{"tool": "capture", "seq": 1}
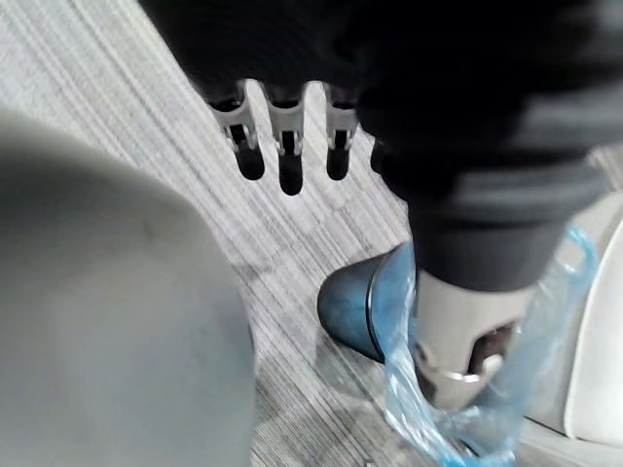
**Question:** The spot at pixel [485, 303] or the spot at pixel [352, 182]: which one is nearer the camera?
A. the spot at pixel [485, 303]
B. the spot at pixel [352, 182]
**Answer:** A. the spot at pixel [485, 303]

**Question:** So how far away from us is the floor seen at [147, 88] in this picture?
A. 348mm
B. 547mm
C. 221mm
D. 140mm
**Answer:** B. 547mm

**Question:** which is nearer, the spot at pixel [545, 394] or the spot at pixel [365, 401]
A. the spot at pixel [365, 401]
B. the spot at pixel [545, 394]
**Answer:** B. the spot at pixel [545, 394]

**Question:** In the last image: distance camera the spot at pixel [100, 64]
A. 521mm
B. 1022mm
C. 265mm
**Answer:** A. 521mm

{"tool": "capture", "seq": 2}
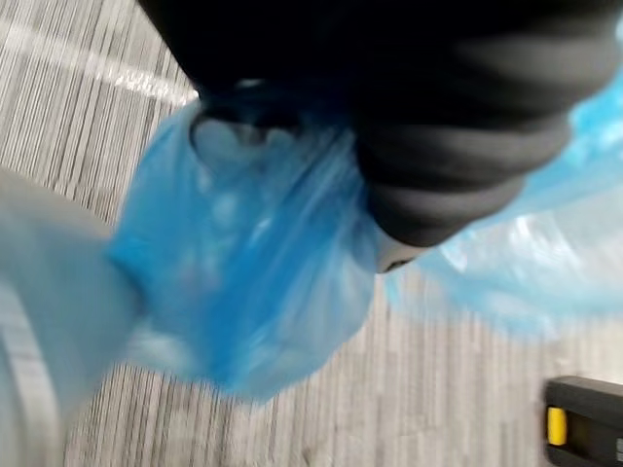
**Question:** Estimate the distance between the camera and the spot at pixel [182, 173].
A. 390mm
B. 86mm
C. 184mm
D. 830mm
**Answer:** B. 86mm

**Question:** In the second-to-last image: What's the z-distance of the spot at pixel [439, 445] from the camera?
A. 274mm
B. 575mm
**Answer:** A. 274mm

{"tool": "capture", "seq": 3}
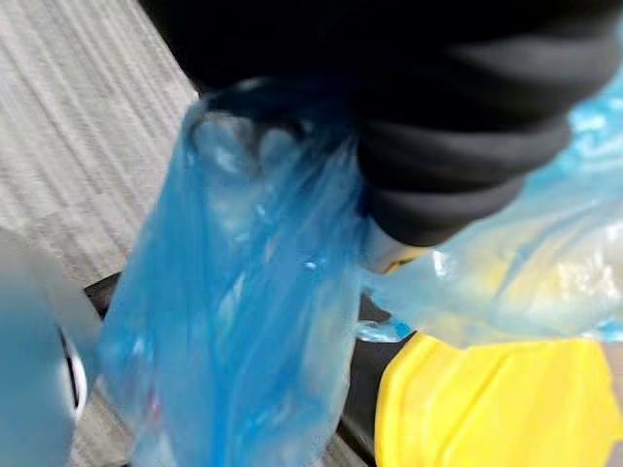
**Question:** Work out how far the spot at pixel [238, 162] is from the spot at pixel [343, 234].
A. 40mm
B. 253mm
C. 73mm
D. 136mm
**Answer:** A. 40mm

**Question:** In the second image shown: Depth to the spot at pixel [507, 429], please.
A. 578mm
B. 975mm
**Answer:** B. 975mm

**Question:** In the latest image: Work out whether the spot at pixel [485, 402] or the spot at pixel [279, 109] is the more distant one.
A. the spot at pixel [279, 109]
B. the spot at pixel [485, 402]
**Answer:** B. the spot at pixel [485, 402]

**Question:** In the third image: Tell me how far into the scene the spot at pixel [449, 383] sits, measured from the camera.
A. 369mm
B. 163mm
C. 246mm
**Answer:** C. 246mm

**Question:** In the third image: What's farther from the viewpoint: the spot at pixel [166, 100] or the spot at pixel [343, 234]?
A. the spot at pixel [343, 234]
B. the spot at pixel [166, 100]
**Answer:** B. the spot at pixel [166, 100]

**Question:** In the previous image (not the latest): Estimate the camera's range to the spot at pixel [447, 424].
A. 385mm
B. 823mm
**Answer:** B. 823mm

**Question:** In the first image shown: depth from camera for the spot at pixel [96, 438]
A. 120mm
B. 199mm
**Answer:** A. 120mm

